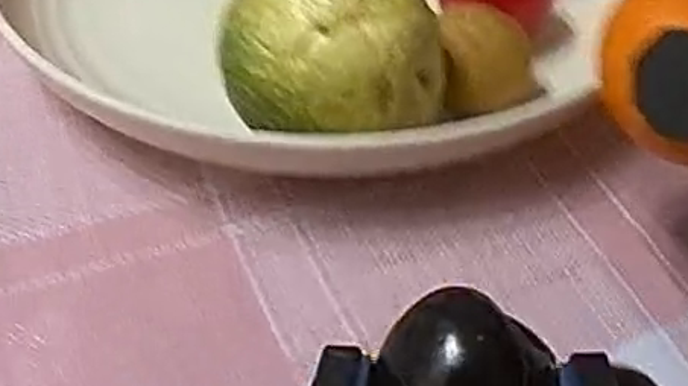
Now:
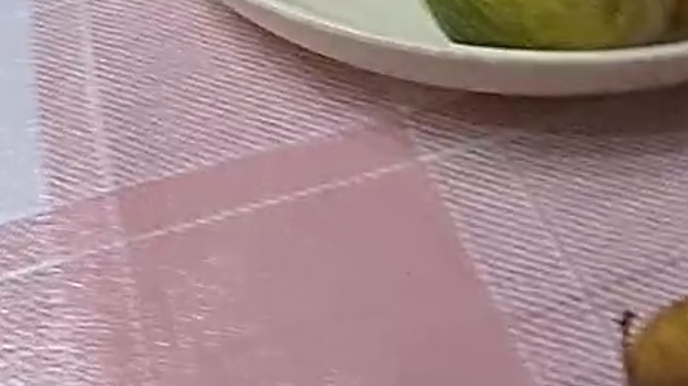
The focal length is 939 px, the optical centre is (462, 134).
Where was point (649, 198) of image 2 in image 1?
[422, 263]
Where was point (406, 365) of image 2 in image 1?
out of view
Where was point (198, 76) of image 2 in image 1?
[36, 158]
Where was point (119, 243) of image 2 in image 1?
out of view
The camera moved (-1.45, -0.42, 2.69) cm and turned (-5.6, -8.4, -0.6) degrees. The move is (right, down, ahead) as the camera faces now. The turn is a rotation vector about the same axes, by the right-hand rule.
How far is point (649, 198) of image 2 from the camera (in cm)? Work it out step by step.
Same point in image 1: (422, 263)
Lens distortion: small
Corrected for the turn = (422, 263) rotated by (5.6, 8.4, 0.6) degrees = (559, 171)
Disparity in x = 559 - 649 = -90 px
Pixels from centre = 559 - 462 = 97 px
Depth = (focal length · move right - pixels from centre · move ahead) / disparity = (939 · (-1.45) - 97 · 2.69) / (-90) = (-1361.55 - 260.93) / (-90) = -1622.48 / (-90) = 18.0 cm
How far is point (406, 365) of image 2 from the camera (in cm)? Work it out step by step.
Same point in image 1: out of view, so can't triangulate
Depth by eye ≈ 15.0 cm
